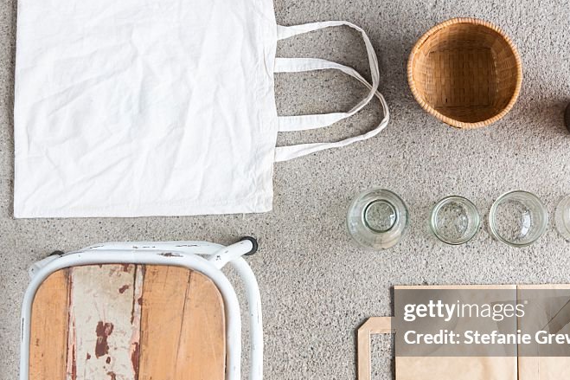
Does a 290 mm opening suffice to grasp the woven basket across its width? Yes
